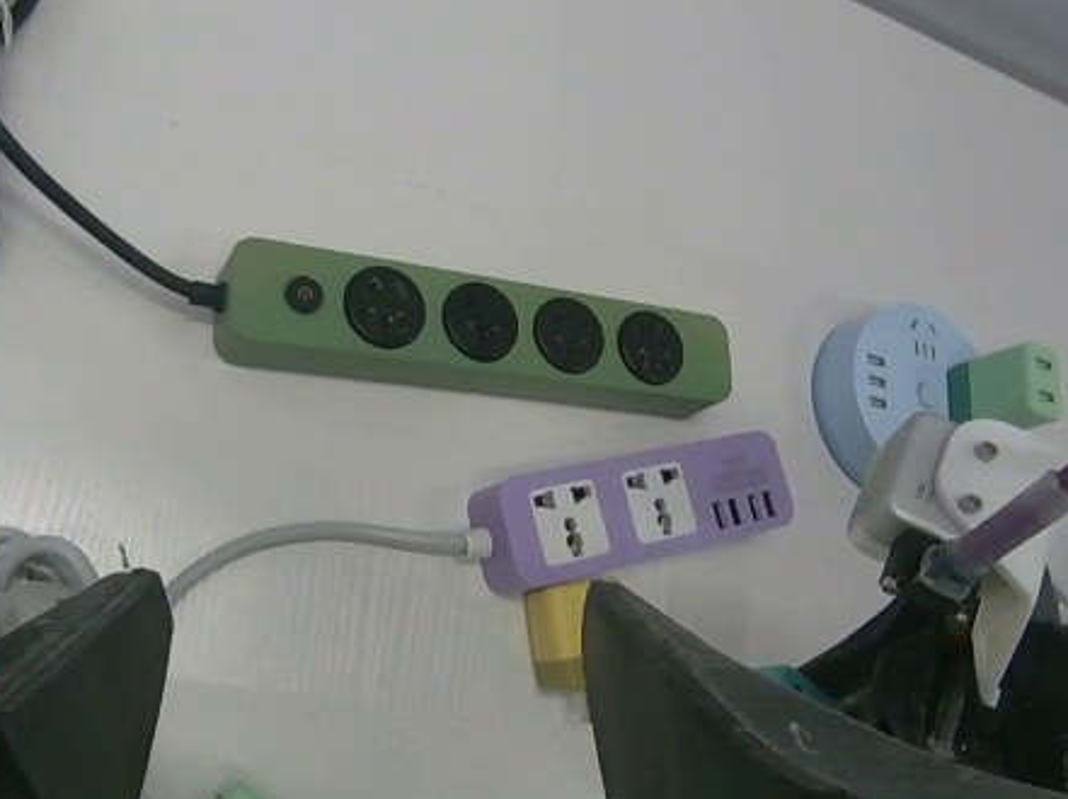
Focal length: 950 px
Width across the purple power strip, please. Answer: 4.8 centimeters
Which is closer to the camera if you compare the green plug at (1008, 383) and the purple power strip? Answer: the purple power strip
i need the depth for the round blue socket hub Answer: 50.4 centimeters
